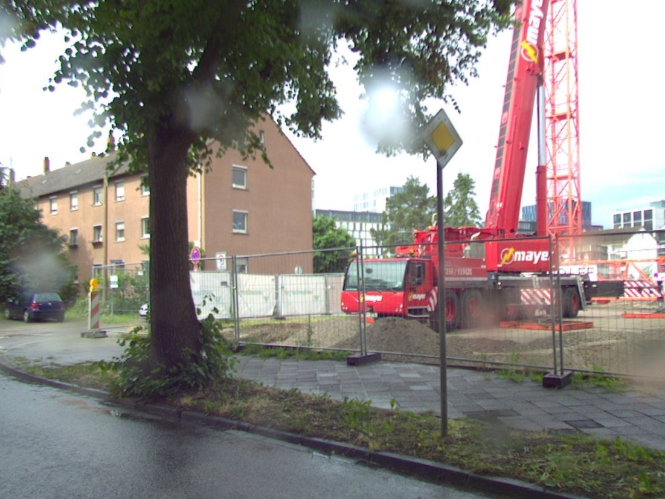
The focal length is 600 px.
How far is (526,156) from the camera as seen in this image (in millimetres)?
27784

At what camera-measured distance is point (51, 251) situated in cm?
3579

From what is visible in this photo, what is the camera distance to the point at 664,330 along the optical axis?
19667 mm

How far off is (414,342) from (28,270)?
25944 millimetres

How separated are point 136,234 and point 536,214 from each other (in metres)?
25.8

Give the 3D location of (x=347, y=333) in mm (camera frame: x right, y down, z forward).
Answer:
(449, 2470, 18252)

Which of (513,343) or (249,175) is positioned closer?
(513,343)

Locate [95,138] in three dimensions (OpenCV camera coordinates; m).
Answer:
(-3.13, -1.43, 8.04)

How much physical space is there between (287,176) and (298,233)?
3.87 m

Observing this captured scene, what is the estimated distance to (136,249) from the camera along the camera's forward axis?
40.4m

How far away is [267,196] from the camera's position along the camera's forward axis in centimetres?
3953

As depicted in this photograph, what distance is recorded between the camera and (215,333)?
858 cm

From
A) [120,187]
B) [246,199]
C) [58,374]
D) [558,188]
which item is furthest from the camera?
[558,188]

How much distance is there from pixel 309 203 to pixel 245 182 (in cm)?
581

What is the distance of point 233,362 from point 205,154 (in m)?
3.05

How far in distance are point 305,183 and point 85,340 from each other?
2702 cm

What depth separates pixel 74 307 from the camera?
126ft

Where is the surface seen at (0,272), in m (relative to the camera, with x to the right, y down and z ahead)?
(-17.61, 1.22, 32.02)

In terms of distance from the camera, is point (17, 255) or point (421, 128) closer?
point (421, 128)

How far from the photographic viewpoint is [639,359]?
17584mm

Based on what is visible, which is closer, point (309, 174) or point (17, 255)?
point (17, 255)

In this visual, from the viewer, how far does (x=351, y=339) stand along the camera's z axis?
50.9 ft

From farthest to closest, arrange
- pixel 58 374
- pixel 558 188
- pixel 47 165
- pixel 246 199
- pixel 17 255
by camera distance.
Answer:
pixel 47 165, pixel 558 188, pixel 246 199, pixel 17 255, pixel 58 374
